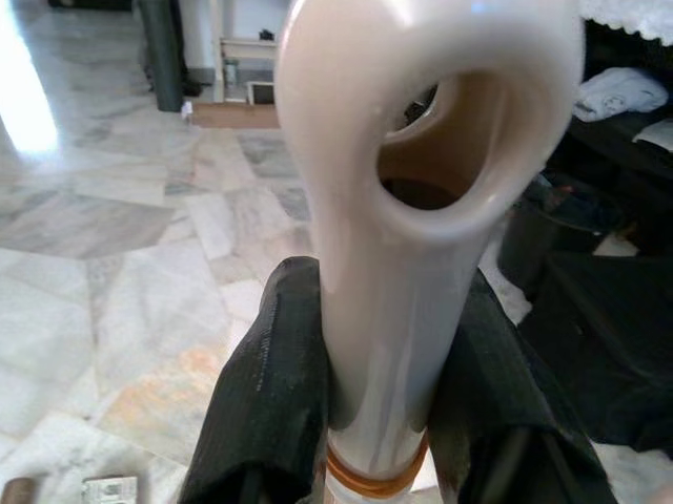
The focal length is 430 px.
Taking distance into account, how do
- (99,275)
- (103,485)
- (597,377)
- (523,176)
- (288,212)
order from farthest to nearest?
1. (288,212)
2. (99,275)
3. (597,377)
4. (103,485)
5. (523,176)

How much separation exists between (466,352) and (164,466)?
0.89 meters

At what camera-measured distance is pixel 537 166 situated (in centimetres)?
6.1

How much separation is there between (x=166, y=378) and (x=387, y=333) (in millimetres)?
991

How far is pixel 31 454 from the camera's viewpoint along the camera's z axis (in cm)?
79.2

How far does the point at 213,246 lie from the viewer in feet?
4.21

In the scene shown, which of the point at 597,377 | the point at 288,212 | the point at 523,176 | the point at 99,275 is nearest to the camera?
the point at 523,176

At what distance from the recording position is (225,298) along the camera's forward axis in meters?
1.13

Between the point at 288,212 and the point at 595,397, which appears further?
the point at 288,212

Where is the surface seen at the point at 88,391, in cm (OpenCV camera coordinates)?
(-52.5, 29.2, 89.1)

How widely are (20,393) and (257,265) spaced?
607mm

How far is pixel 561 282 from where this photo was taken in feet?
3.23

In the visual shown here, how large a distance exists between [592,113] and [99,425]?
148.5cm

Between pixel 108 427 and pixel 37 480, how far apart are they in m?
0.13

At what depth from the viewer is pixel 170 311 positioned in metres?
1.07

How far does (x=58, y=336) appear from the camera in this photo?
0.98 metres

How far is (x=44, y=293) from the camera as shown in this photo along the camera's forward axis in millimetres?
1074

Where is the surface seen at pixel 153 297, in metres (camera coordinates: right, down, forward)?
(-0.481, 0.119, 1.099)

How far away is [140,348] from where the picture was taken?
3.222 feet

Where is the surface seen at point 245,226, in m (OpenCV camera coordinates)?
(-0.303, -0.081, 1.375)

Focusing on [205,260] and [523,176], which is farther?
[205,260]

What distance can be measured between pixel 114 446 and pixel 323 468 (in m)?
0.93
